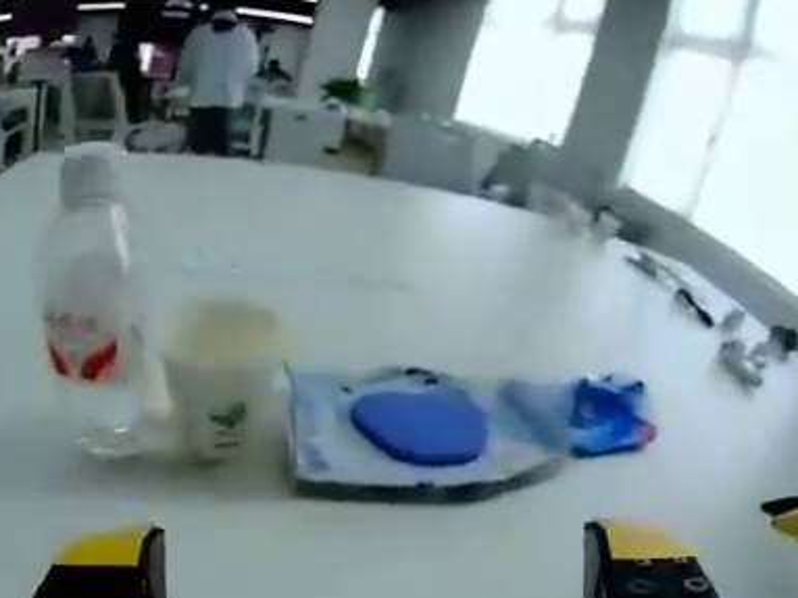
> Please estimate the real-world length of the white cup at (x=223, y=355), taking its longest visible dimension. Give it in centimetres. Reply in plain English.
Best guess, 9.4 cm.
